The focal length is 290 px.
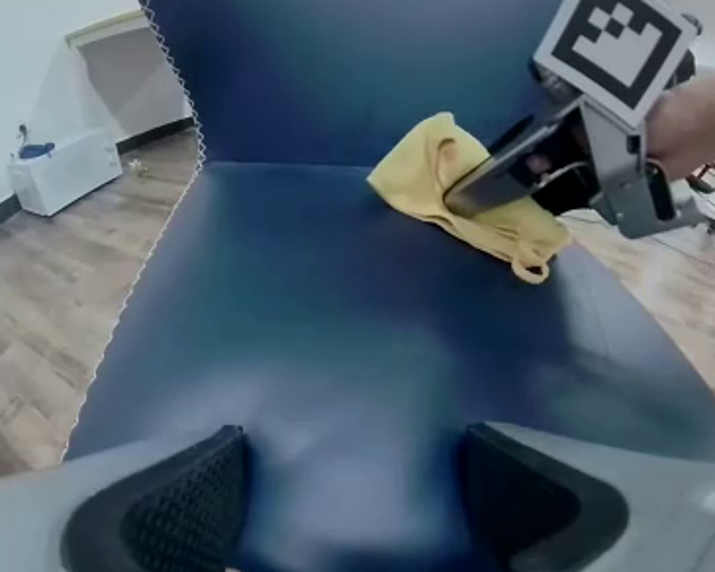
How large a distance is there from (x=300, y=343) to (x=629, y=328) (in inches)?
8.65

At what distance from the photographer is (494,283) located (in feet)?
0.599

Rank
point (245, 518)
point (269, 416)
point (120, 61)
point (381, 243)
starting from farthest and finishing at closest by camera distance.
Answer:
point (120, 61)
point (381, 243)
point (269, 416)
point (245, 518)

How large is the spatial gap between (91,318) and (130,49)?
5.788 ft

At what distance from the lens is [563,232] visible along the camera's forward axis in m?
0.205

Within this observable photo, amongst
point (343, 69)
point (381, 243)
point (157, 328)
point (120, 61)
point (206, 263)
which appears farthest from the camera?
point (120, 61)

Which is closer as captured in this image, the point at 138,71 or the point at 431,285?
the point at 431,285

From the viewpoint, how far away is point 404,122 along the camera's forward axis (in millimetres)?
280

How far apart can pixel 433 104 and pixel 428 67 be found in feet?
0.127

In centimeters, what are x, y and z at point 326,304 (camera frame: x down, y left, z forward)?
(1.0, 1.6, 15.2)

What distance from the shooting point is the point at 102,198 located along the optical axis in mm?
1085

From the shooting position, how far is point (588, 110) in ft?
0.376

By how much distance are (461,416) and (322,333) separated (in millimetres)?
72

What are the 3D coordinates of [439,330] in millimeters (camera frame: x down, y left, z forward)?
(23, -43, 148)

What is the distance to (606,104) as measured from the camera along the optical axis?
10.7 cm

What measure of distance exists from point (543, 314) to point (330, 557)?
0.554ft

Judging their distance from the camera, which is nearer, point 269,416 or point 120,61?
point 269,416

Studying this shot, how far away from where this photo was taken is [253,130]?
259 mm

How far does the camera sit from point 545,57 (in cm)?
11.1

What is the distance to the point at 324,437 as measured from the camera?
0.338 ft

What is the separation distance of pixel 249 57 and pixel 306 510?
1.023ft

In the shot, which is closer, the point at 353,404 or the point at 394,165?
the point at 353,404

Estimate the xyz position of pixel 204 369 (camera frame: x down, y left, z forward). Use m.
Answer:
(0.036, 0.065, 0.115)
